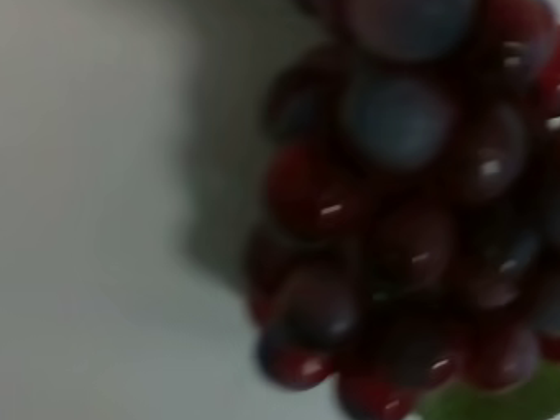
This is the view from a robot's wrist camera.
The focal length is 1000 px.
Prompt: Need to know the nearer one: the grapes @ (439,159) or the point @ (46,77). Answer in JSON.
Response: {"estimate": "grapes"}

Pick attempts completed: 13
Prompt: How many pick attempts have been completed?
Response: 13 pick attempts

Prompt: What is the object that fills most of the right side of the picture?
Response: It is a bunch of dark, shiny grapes.

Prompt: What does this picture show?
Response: It shows a blurry close-up of a bunch of dark red and purple grapes against a plain pale surface, with a bit of green at the bottom.

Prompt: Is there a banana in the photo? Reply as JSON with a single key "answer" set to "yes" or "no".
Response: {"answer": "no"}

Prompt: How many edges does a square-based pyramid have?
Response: A square-based pyramid has eight edges.

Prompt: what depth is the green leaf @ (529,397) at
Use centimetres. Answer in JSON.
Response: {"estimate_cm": 23.5}

